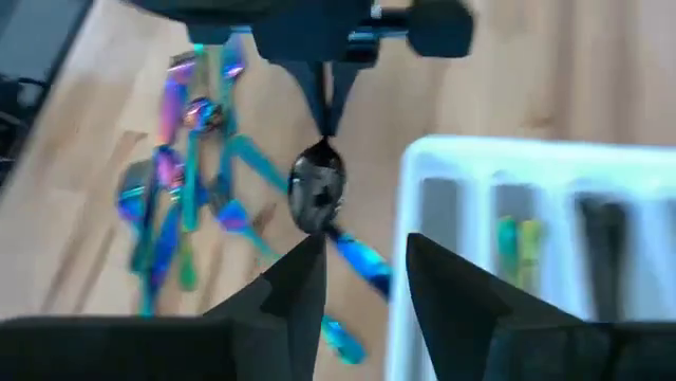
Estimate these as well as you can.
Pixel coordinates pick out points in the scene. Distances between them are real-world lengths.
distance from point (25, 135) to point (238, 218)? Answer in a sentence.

Point (25, 135) and point (238, 218) sit about 26.8 cm from each other.

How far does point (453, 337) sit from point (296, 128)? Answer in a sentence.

A string stretched from point (296, 128) to point (453, 337) would measure 27.9 cm.

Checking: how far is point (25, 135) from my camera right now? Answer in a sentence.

From the viewpoint of this photo, point (25, 135) is 36.7 cm away.

